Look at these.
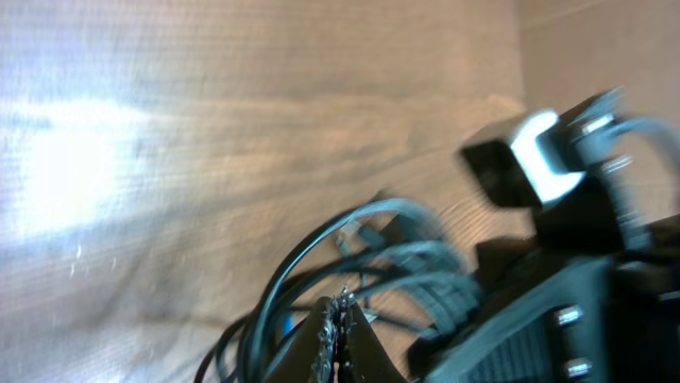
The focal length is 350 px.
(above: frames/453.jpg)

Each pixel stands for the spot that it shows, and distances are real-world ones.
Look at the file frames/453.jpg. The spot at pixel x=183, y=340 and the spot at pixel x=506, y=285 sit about 20.9 cm from each other.
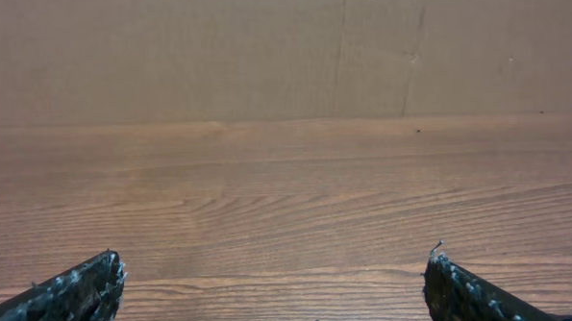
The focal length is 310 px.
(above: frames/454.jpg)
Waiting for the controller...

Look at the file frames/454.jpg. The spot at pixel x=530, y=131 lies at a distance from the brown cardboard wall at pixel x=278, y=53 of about 49.0 cm.
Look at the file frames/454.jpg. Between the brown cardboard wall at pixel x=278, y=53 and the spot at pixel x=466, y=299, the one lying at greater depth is the brown cardboard wall at pixel x=278, y=53.
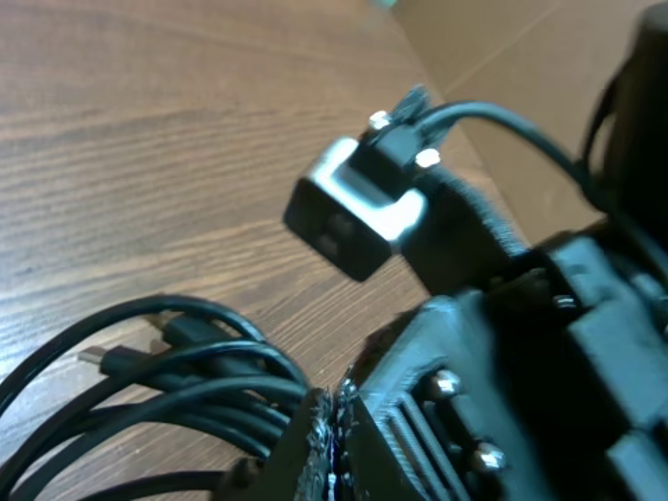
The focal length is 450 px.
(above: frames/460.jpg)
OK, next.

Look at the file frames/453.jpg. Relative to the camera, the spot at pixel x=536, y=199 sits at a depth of 15.7 cm.
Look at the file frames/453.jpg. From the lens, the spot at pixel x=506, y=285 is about 14.8 cm away.
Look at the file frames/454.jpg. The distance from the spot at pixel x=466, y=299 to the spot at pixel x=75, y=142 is 61.2 cm.
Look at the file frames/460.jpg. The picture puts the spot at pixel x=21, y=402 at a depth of 23.5 cm.
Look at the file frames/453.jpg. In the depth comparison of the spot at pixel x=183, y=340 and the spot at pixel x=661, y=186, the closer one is the spot at pixel x=183, y=340.
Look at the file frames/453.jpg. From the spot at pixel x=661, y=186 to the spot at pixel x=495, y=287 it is 79.5 cm.
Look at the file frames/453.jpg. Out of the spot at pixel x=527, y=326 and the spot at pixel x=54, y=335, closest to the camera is the spot at pixel x=527, y=326.
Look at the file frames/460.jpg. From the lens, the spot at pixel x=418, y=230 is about 16.0 cm away.
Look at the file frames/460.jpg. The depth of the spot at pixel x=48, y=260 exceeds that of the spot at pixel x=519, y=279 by 15.3 cm.
